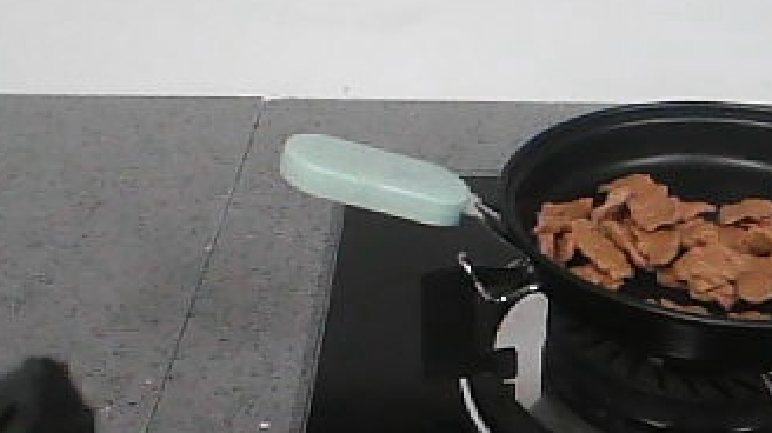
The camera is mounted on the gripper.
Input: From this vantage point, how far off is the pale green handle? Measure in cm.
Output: The distance between the lens and the pale green handle is 37.9 cm.
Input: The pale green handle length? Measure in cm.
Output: End to end, the pale green handle spans about 6.6 cm.
